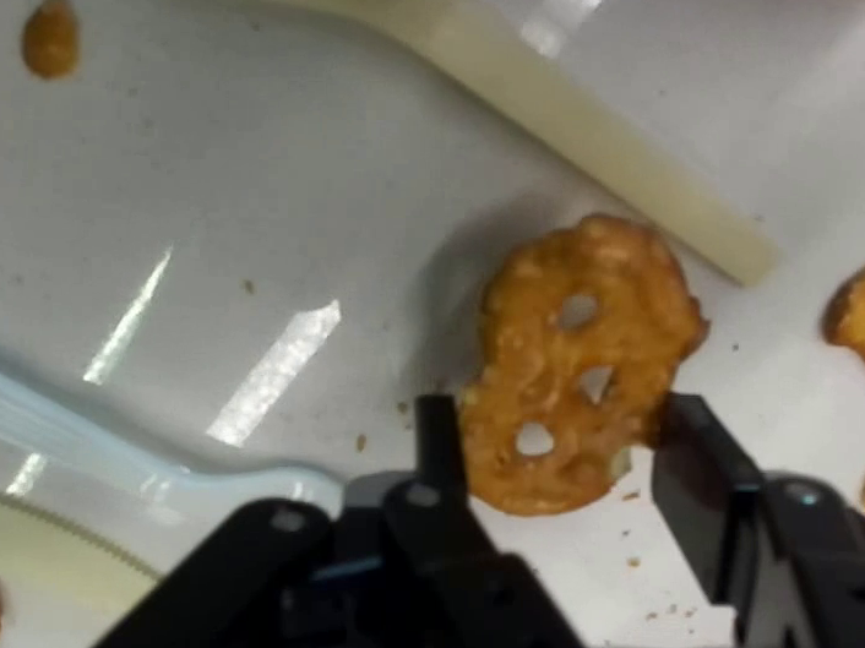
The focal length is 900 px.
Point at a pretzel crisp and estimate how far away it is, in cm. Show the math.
Pixel: (600, 262)
Opposite edges: (495, 505), (640, 225)
Size in the image = √((640 − 495)² + (505 − 225)²) = 315 px
Actual size ≈ 5.7 cm
Distance = focal length × actual size / size in the image = 900 × 5.7 / 315 = 16.3 cm
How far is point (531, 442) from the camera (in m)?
0.180
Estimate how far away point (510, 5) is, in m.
0.153
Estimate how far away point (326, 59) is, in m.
0.155
